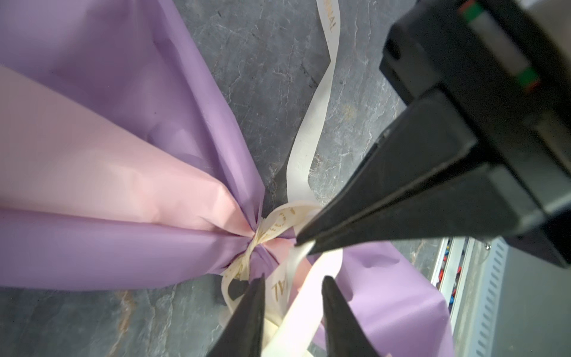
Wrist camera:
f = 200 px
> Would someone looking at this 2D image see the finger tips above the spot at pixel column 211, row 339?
Yes
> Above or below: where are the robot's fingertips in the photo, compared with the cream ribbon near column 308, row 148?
Below
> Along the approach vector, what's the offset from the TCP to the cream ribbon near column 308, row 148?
~5.5 in
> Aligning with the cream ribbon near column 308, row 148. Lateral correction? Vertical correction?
Right by 0.9 in; up by 0.6 in
